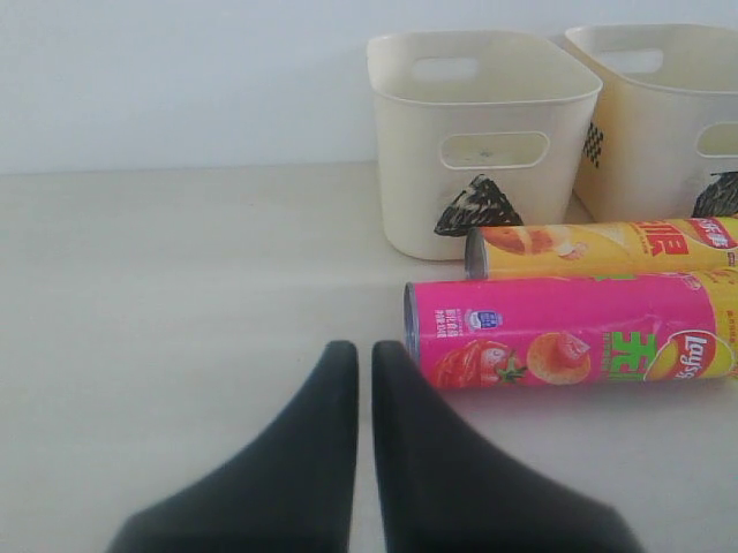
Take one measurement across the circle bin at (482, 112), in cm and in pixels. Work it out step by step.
True size ≈ 16.1 cm
Opposite edges: (378, 151), (586, 131)
Apparent size = √((586 − 378)² + (151 − 131)²) = 209 px
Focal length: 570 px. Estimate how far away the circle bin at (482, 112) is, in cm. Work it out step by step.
Distance from the camera = focal length × true size ÷ apparent size = 570 × 16.1 ÷ 209 = 43.9 cm
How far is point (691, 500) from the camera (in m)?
0.31
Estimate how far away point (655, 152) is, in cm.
43.4
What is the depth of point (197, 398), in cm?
37.4
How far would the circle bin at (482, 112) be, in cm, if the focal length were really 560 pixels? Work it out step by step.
Distance from the camera = focal length × true size ÷ apparent size = 560 × 16.1 ÷ 209 = 43.1 cm
